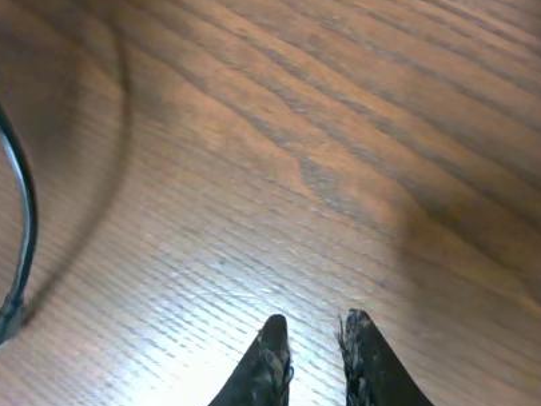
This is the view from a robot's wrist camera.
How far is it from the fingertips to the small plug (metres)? 0.159 metres
